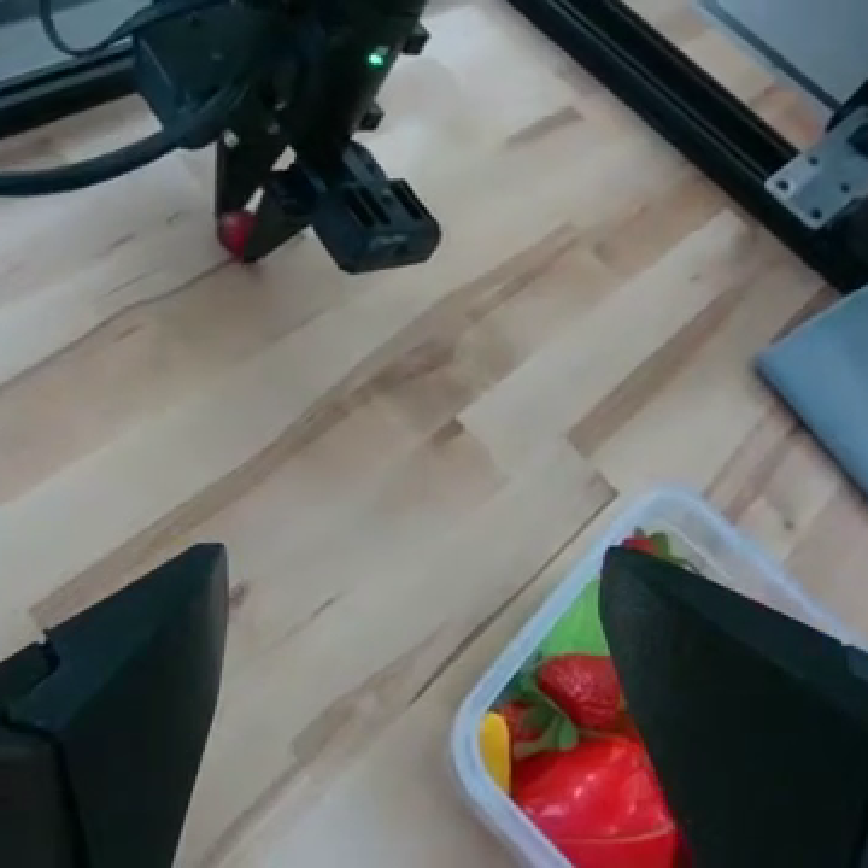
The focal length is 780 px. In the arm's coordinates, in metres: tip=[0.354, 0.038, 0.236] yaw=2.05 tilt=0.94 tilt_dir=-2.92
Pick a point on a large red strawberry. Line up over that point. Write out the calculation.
Large red strawberry: at (577, 676)
Where the gripper would land: (180, 795)
Gap right in the picture ≈ 0.136 m
Gap up in the picture ≈ 0.038 m
Picture right, in the arm's axes = (cos(yaw), sin(yaw)) = (cos(2.05), sin(2.05)) = (-0.461, 0.887)
Picture up, in the arm's axes = (-sin(yaw), cos(yaw)) = (-0.887, -0.461)
Move = gap right × picture right + gap up × picture up = 0.136 × (-0.461, 0.887) + 0.038 × (-0.887, -0.461) = (-0.096, 0.103) m
Target = tip + move = (0.354, 0.038) + (-0.096, 0.103) = (0.258, 0.141) m
Distance to move = √((-0.096)² + 0.103²) = 0.141 m
Lined up before the move (within 0.02 m)? 0.141 ≥ 0.02, so no
